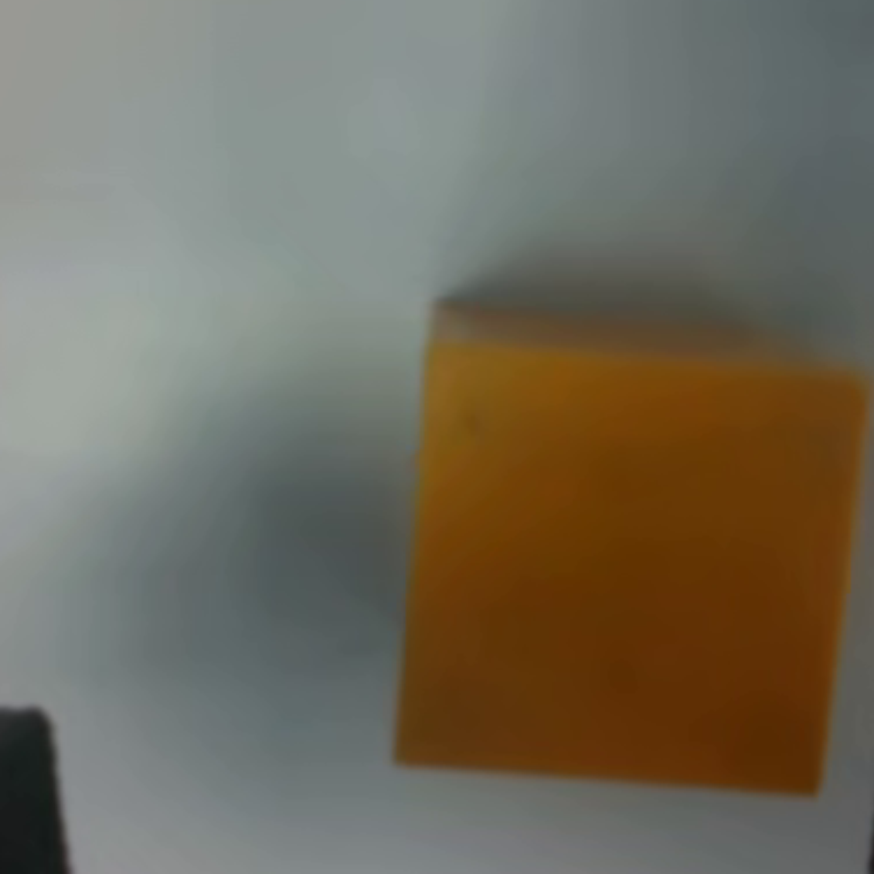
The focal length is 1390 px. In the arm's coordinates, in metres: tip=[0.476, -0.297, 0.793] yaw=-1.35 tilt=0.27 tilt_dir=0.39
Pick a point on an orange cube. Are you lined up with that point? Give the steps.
Orange cube: pixel (627, 559)
Spot straight below the gripper: (455, 728)
Gap right in the picture: about 0.016 m
Gap up in the picture: about 0.016 m
Picture right, in the arm's axes = (cos(yaw), sin(yaw)) = (cos(-1.35), sin(-1.35)) = (0.219, -0.976)
Picture up, in the arm's axes = (-sin(yaw), cos(yaw)) = (0.976, 0.219)
Move = gap right * picture right + gap up * picture up = 0.016 * (0.219, -0.976) + 0.016 * (0.976, 0.219) = (0.019, -0.012) m
Target = tip + move = (0.476, -0.297) + (0.019, -0.012) = (0.495, -0.309) m
Distance to move = sqrt(0.019^2 + (-0.012)^2) = 0.022 m
Lined up (within 0.02 m)? 0.022 >= 0.02, so no
